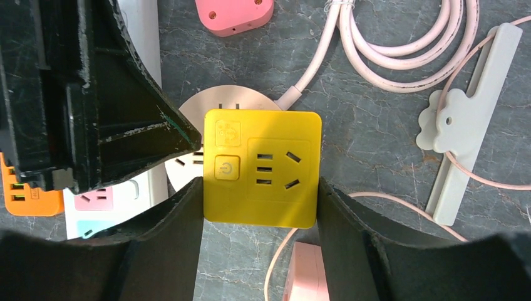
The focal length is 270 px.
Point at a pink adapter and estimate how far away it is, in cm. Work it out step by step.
Position in the image: (229, 17)
Edge pixels: (200, 18), (270, 18)
Span in the image = 270 - 200 = 70 px
Physical span: about 5.3 cm
Depth = focal length * physical span / span in the image = 270 * 5.3 / 70 = 20.4 cm
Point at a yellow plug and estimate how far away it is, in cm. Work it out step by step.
Position in the image: (262, 143)
Edge pixels: (203, 164), (318, 170)
Span in the image = sqrt((318 - 203)^2 + (170 - 164)^2) = 115 px
Physical span: about 5.8 cm
Depth = focal length * physical span / span in the image = 270 * 5.8 / 115 = 13.6 cm
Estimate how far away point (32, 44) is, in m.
0.09
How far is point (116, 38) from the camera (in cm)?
12.1
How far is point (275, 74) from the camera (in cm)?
21.7
